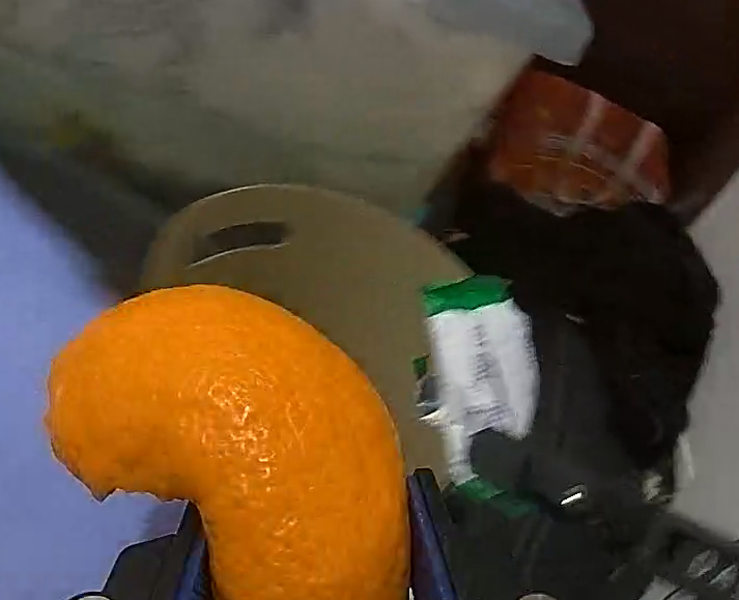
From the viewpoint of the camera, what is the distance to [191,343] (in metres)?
0.10

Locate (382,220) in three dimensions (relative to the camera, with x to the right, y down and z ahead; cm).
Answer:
(0.9, -5.1, 40.6)

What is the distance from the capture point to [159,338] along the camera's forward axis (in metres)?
0.10

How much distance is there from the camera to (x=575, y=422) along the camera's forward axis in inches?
26.04

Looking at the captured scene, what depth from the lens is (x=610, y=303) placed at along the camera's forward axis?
2.518 ft

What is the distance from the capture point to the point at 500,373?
204 mm

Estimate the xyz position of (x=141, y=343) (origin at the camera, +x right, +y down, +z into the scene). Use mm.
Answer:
(-38, 7, 103)

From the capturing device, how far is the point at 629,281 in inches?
30.59

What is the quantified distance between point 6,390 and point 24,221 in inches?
3.56

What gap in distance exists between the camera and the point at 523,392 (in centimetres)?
20.7

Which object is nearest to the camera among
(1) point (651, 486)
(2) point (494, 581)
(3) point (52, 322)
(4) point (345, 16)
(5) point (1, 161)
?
(2) point (494, 581)

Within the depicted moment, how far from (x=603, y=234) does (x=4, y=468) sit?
30.32 inches

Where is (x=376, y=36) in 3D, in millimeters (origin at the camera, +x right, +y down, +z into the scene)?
(6, -145, 332)

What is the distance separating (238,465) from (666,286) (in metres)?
0.82

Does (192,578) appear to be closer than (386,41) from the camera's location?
Yes

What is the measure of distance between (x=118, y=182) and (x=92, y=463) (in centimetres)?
38.0

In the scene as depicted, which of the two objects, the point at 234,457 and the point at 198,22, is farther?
the point at 198,22

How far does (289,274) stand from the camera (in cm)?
40.8

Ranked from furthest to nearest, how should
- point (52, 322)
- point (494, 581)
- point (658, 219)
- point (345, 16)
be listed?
point (658, 219), point (345, 16), point (52, 322), point (494, 581)

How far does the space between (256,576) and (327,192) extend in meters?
0.32

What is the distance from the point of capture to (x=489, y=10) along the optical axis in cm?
31.1

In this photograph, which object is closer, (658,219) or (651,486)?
(651,486)

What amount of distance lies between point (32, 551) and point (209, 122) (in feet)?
0.97
